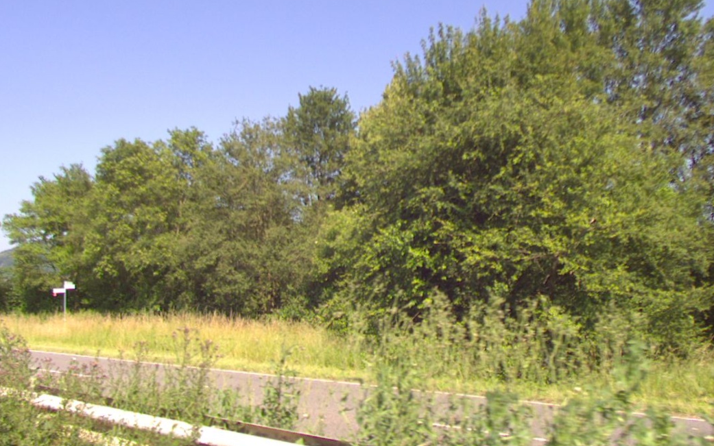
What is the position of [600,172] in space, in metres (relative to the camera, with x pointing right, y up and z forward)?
(4.68, 0.92, 13.42)

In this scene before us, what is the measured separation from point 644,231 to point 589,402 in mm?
3872

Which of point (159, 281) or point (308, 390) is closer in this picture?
point (308, 390)

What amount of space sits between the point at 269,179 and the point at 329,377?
2189 cm

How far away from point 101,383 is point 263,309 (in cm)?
2407

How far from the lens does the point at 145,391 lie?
40.0ft

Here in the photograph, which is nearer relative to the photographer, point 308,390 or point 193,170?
point 308,390

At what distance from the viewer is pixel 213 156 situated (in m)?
38.0

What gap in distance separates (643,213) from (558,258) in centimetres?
180

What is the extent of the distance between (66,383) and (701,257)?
43.7ft

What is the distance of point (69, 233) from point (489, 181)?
4241 cm

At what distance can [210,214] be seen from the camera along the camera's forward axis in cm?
3881

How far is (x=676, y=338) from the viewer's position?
44.9 feet

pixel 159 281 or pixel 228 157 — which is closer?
pixel 228 157

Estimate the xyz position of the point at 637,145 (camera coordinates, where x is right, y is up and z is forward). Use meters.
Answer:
(5.64, 1.49, 14.13)

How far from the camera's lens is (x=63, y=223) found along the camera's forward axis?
1891 inches

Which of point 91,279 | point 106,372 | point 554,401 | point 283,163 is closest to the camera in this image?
point 554,401

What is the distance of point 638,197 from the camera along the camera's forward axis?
13972 mm

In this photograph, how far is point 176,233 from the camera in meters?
44.6

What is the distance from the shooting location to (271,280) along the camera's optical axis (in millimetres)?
36949

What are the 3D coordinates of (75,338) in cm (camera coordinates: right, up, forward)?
(-1116, -446, 2654)

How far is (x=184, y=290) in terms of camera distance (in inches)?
1655

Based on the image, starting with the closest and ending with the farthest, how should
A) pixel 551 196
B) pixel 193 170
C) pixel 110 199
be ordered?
pixel 551 196 → pixel 193 170 → pixel 110 199
